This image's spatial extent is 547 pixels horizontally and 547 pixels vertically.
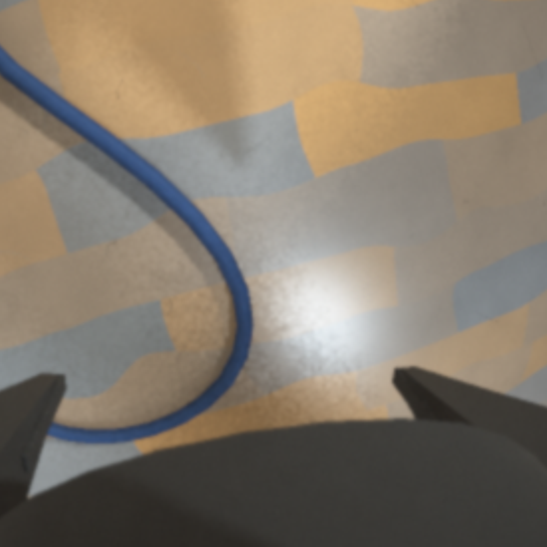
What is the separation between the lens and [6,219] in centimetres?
12.8

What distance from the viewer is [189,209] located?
0.447ft

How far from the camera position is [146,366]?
16.1cm

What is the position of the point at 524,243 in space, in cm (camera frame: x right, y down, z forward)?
(10.9, -0.9, 18.7)

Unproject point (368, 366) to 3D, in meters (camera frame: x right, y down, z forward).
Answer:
(0.039, 0.038, 0.187)

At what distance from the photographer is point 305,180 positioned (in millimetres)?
148

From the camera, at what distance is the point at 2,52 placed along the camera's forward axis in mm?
104

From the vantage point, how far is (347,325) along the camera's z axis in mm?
176

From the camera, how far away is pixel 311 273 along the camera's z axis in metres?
0.162

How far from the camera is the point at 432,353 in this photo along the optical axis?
0.639ft

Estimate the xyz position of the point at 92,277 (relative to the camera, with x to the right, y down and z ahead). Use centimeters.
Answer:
(-5.7, 0.2, 14.3)

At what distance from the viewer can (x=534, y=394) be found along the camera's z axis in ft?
0.769
